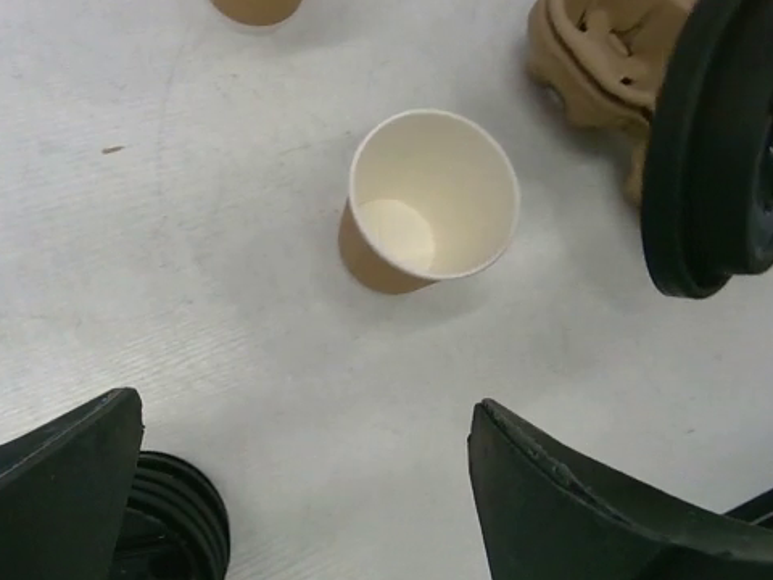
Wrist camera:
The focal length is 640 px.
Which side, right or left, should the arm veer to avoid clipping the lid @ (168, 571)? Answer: Right.
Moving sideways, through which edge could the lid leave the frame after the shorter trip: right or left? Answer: Left.
